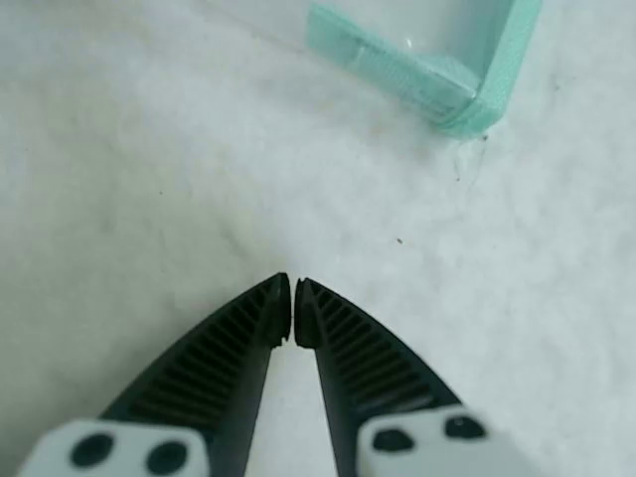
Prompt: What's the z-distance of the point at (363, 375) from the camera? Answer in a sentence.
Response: Relative to the camera, the point at (363, 375) sits at a depth of 9.7 cm.

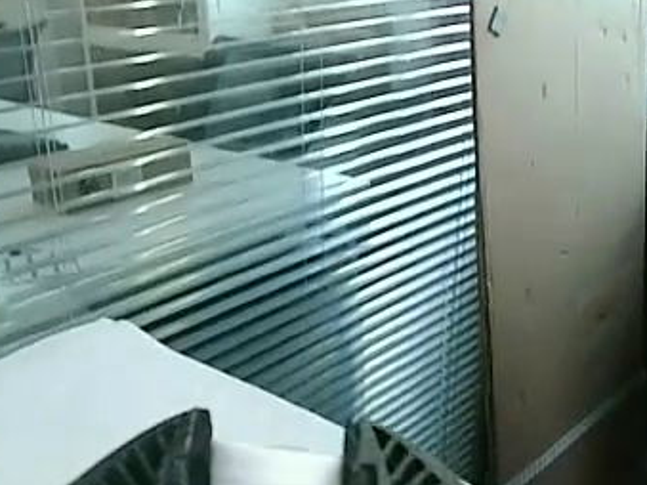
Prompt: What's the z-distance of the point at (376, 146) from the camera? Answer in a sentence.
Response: Relative to the camera, the point at (376, 146) sits at a depth of 103.4 cm.

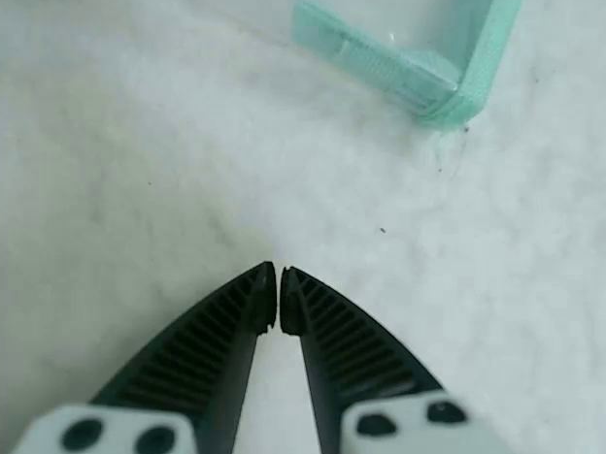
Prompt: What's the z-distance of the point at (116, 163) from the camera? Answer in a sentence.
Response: Relative to the camera, the point at (116, 163) sits at a depth of 16.3 cm.

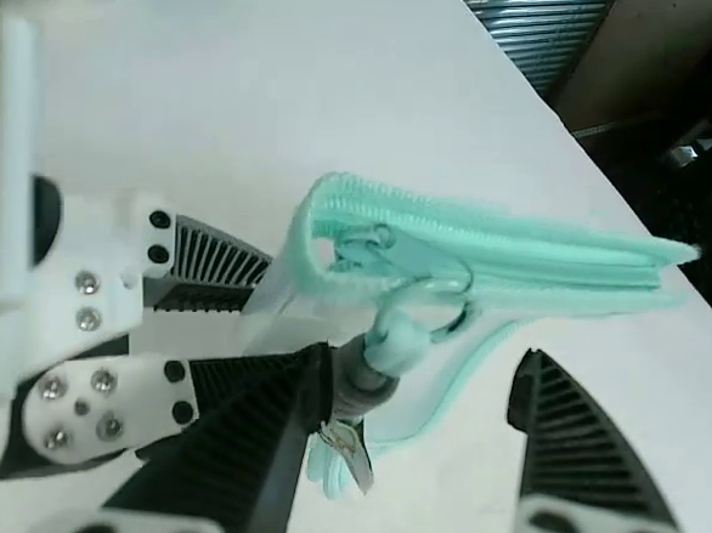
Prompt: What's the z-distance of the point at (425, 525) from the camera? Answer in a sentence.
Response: Relative to the camera, the point at (425, 525) sits at a depth of 29.9 cm.

